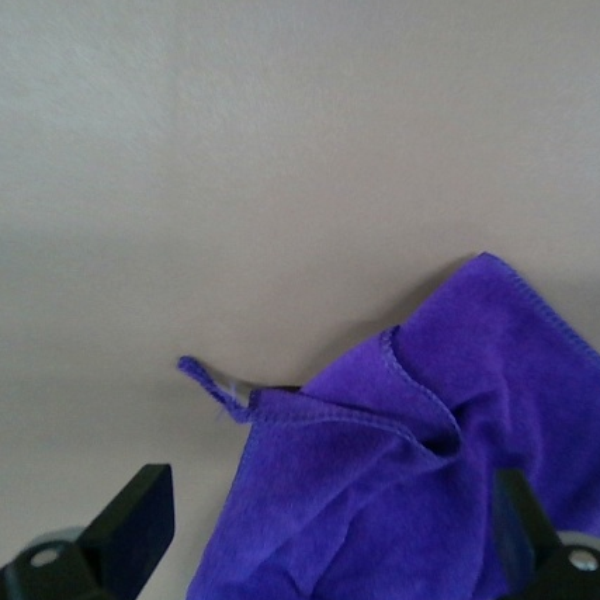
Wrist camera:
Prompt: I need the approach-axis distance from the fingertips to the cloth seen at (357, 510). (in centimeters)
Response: roughly 9.4 cm

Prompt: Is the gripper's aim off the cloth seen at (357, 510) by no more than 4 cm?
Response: no

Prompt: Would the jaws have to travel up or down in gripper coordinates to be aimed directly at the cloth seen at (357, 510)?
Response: down

